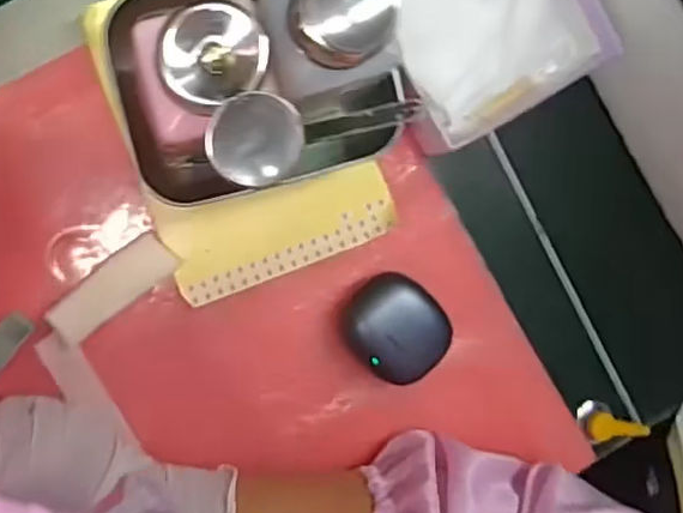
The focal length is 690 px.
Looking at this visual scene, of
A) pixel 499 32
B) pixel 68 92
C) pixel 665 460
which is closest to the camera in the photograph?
pixel 68 92

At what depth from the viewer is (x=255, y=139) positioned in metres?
0.238

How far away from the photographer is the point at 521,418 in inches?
16.08

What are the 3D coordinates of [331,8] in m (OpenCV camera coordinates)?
(-0.004, -0.098, 0.266)

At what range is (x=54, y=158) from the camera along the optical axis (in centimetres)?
33.9

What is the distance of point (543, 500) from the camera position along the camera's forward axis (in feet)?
1.147

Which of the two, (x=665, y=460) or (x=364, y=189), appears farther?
(x=665, y=460)

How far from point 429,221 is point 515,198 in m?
0.060

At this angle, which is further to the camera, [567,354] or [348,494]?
[567,354]

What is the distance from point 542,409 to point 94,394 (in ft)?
0.819

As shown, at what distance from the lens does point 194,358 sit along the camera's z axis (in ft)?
1.193

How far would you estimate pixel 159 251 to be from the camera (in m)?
0.357

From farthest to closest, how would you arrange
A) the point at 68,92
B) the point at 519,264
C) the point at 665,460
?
the point at 665,460 → the point at 519,264 → the point at 68,92

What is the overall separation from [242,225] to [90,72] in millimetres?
113

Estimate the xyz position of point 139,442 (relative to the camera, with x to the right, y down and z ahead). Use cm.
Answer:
(-10.5, 9.6, 35.5)

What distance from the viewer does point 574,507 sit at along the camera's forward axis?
0.342 meters

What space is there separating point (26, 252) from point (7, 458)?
0.101m

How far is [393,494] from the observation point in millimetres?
355

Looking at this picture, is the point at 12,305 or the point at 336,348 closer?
the point at 12,305

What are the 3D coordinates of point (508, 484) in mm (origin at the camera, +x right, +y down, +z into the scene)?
(83, 114, 368)

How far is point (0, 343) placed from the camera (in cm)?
32.9

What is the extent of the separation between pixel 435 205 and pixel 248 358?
13.5cm

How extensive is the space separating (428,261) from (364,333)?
6.1 centimetres
